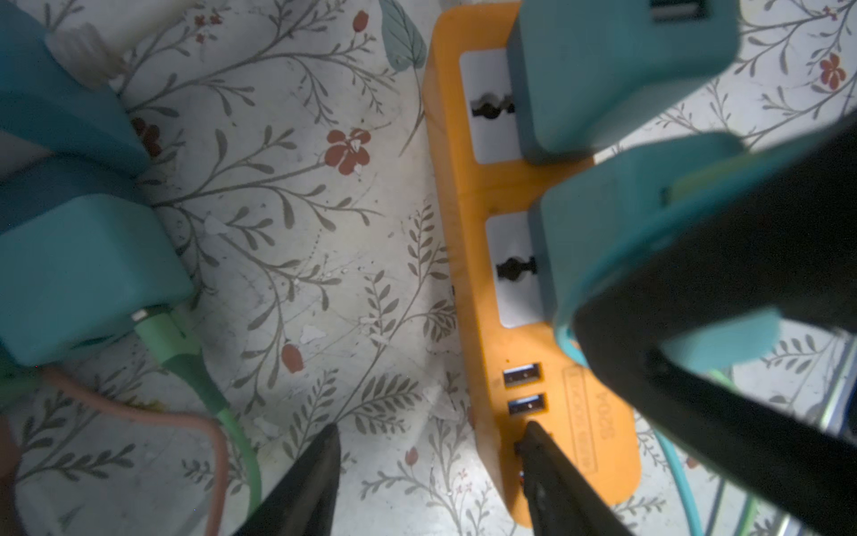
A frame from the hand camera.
Q: Gripper aimed at the orange power strip, within 0.03 metres? Write 1 for yes and 0 for no.
A: 0
Q: distance camera the orange power strip
A: The depth is 0.095 metres.
